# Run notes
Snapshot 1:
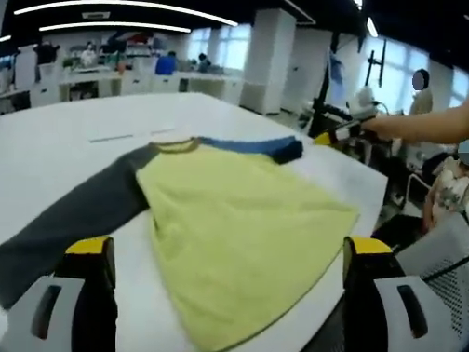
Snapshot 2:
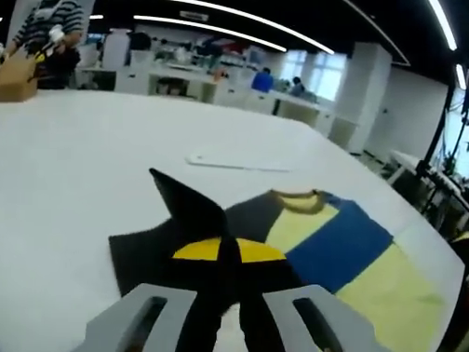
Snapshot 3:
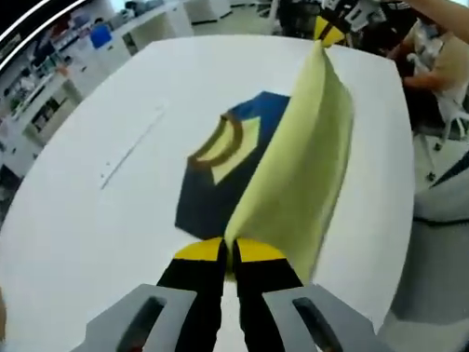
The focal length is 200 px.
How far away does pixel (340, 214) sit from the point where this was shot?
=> Approx. 25.5 centimeters.
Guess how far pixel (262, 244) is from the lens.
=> Approx. 10.7 centimeters.
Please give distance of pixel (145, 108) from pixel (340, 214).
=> Approx. 53.0 centimeters.
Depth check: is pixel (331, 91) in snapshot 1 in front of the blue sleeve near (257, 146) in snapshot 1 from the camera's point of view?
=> No.
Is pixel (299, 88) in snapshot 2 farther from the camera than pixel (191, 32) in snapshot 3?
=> Yes.
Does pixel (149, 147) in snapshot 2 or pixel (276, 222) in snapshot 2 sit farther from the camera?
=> Pixel (149, 147) in snapshot 2.
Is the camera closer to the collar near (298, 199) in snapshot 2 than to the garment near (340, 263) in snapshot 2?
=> No.
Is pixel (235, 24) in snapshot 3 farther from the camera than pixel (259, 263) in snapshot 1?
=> Yes.
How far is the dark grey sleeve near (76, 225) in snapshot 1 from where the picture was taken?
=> Approx. 20.4 centimeters.
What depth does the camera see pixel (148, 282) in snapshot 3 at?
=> Approx. 25.8 centimeters.
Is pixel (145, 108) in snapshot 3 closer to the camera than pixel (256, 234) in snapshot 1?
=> No.
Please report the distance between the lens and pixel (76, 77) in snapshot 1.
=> Approx. 157.3 centimeters.
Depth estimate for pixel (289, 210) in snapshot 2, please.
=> Approx. 34.8 centimeters.
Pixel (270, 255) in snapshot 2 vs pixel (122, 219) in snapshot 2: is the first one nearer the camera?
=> Yes.
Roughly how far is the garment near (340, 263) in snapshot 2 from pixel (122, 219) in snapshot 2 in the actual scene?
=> Approx. 32.7 centimeters.
